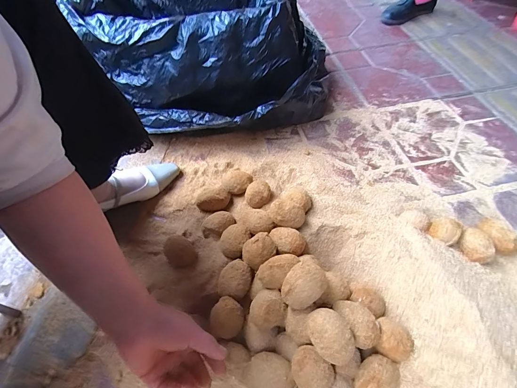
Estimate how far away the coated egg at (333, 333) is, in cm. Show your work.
Edge pixels: (315, 309), (347, 363)
True size ≈ 7.7 cm
Size in the image = sqrt((347 - 315)^2 + (363 - 309)^2) = 63 px
Focal length ≈ 290 px
Depth = focal length * true size / size in the image = 290 * 7.7 / 63 = 35.4 cm
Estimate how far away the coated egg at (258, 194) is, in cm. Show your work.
Edge pixels: (258, 179), (258, 208)
True size ≈ 5.7 cm
Size in the image = 208 - 179 = 29 px
Depth = focal length * true size / size in the image = 290 * 5.7 / 29 = 57.0 cm
